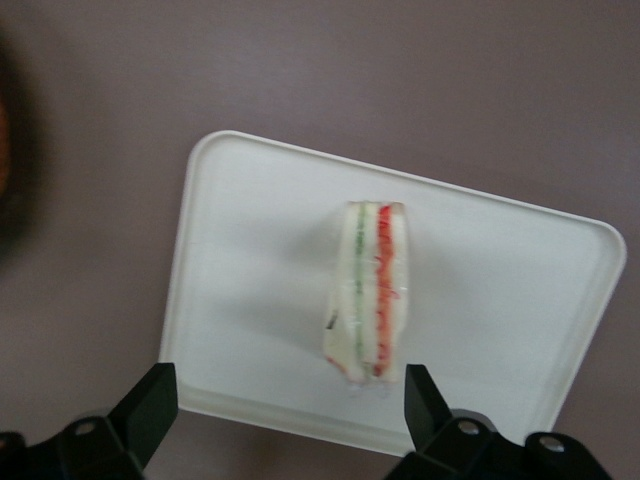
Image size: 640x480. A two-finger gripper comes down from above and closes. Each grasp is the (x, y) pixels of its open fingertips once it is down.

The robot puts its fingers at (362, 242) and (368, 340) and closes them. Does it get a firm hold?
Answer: No

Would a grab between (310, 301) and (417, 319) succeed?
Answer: Yes

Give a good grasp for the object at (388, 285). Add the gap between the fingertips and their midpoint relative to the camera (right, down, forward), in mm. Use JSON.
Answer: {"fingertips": [[316, 284], [416, 296]], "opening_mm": 70, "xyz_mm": [30, 31, 269]}

